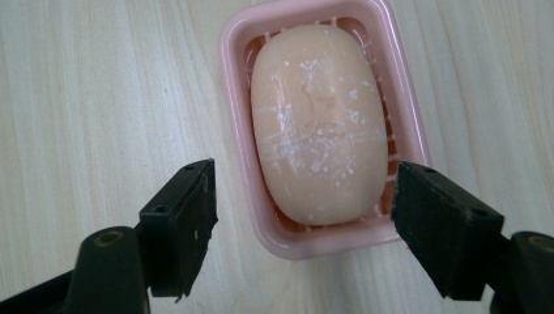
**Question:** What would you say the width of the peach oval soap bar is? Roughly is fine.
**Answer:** about 6 centimeters

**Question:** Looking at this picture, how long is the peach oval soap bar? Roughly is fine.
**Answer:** about 9 centimeters

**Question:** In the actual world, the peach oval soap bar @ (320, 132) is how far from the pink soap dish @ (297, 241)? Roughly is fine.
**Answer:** about 5 centimeters

